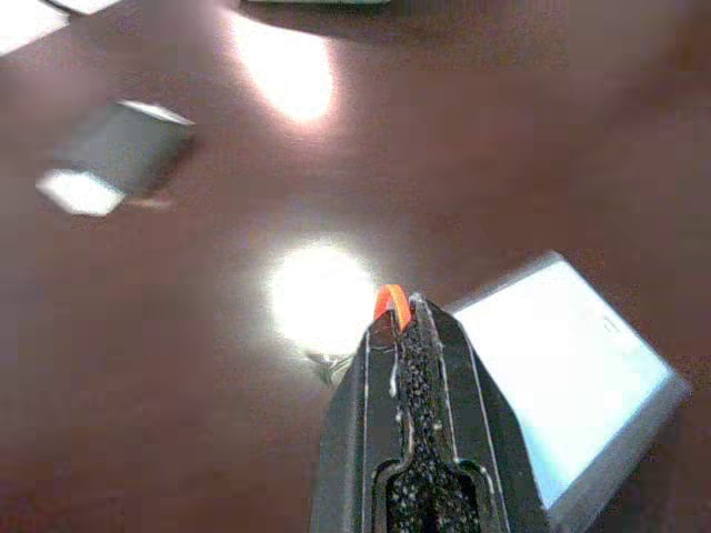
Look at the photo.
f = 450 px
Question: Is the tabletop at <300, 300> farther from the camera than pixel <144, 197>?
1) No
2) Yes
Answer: 1)

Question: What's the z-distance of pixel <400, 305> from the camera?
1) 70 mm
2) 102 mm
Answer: 2)

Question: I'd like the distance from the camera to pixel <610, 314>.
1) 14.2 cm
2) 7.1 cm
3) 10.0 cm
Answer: 1)

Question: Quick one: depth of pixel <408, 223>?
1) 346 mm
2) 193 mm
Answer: 2)

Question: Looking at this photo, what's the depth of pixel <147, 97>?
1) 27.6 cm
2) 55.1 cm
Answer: 1)

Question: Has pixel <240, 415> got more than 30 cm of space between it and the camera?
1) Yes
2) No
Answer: 2)

